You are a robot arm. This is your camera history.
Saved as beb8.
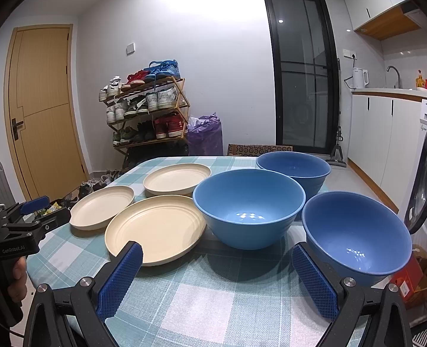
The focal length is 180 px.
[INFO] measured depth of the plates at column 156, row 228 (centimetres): 32.2
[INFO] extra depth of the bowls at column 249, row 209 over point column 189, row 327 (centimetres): 18.8
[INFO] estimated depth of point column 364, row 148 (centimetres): 131.2
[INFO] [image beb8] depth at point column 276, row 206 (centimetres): 30.9
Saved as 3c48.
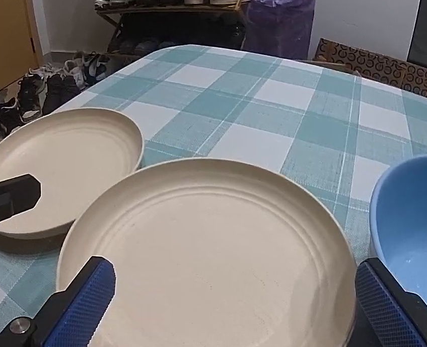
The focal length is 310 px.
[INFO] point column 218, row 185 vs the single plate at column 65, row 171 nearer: point column 218, row 185
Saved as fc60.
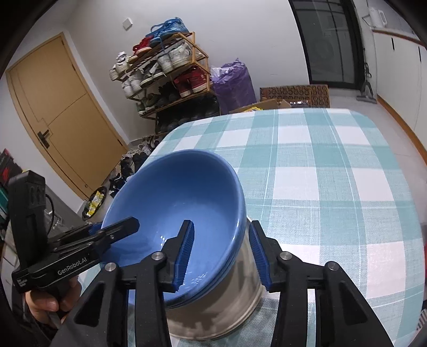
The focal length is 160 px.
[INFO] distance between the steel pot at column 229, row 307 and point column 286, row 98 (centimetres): 114.8
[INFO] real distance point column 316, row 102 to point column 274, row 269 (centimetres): 116.6
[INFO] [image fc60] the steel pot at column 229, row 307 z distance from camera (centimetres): 15.1
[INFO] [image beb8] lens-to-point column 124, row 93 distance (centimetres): 119.0
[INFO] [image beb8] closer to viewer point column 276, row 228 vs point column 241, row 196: point column 276, row 228
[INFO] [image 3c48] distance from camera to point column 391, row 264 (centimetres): 19.4
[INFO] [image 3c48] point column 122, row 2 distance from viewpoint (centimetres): 108.2
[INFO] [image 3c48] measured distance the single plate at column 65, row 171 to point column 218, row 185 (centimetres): 16.8
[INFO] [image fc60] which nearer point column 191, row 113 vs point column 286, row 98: point column 286, row 98
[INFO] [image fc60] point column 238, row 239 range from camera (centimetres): 10.5
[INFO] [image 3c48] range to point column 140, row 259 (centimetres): 21.6
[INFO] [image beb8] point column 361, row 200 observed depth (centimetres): 21.9
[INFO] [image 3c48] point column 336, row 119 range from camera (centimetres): 38.4
